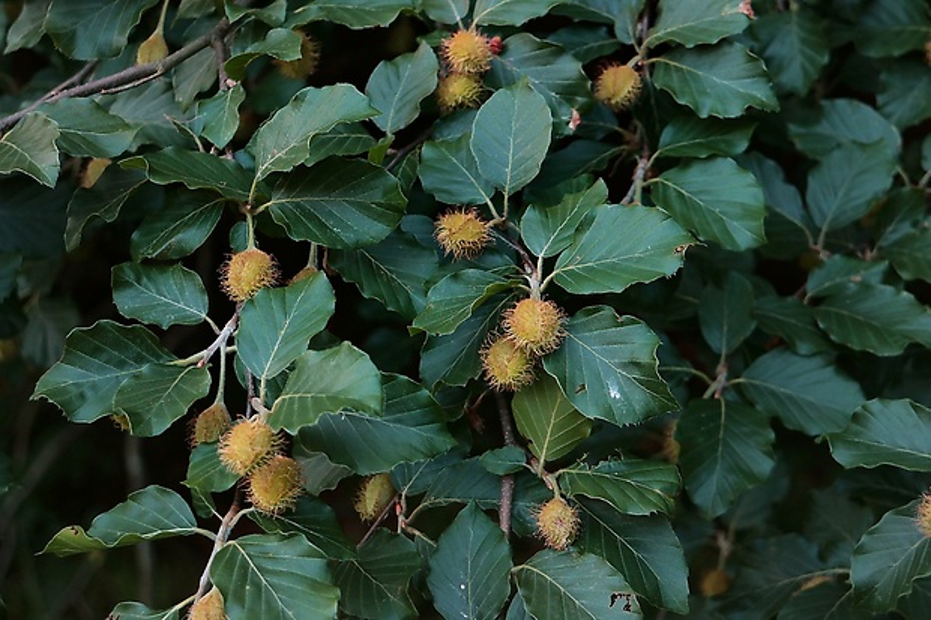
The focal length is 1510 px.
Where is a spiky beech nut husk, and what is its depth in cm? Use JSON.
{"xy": [247, 446], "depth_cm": 58.8}
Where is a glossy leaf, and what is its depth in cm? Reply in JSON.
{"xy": [129, 524], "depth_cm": 60.9}
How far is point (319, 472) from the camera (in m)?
0.697
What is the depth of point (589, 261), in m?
0.626
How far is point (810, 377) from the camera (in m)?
0.762
